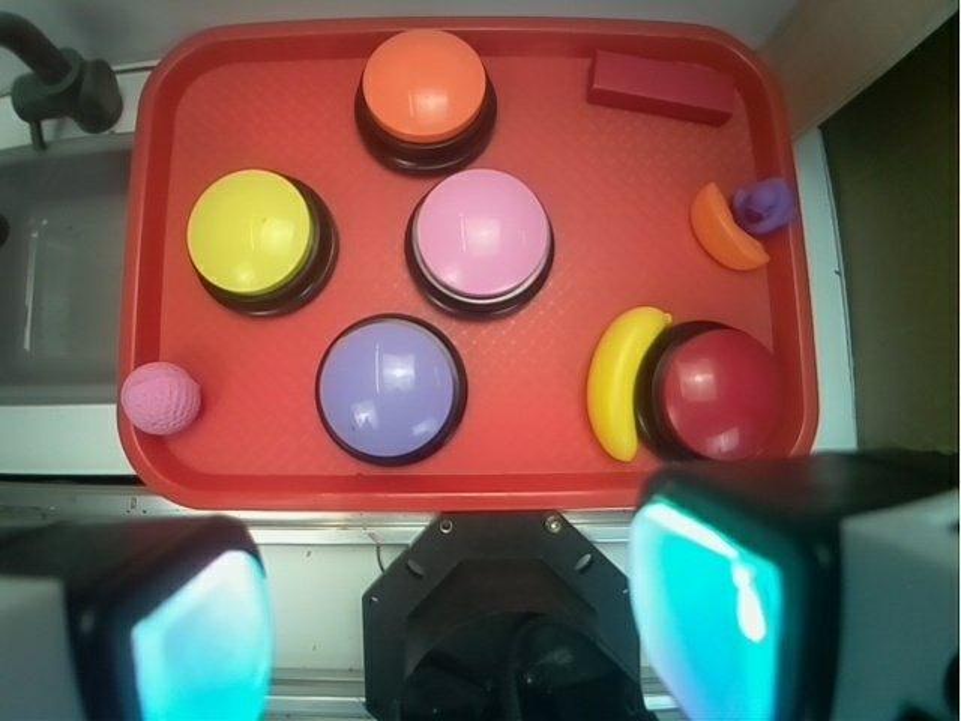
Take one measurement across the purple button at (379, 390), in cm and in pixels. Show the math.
True span ~ 7.6 cm
Edges: (317, 390), (463, 390)
Apparent span = 463 - 317 = 146 px
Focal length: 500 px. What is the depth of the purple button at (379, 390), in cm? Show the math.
Depth = focal length * true span / apparent span = 500 * 7.6 / 146 = 26.0 cm
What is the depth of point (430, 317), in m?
0.294
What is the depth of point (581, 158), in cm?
30.4
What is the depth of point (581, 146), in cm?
30.5
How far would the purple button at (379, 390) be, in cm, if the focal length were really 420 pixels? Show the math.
Depth = focal length * true span / apparent span = 420 * 7.6 / 146 = 21.9 cm
